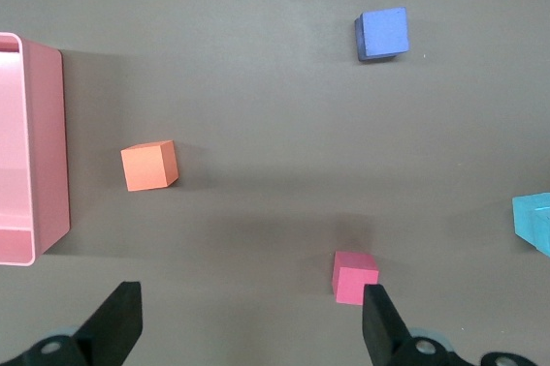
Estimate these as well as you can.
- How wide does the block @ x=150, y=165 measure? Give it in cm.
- around 7.6 cm
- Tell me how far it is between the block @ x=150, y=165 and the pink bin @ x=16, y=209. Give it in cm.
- around 27.8 cm
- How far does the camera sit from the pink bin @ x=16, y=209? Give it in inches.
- around 24.6 in
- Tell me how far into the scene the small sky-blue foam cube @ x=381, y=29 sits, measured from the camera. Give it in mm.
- around 505 mm
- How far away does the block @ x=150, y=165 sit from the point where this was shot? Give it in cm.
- around 54.3 cm
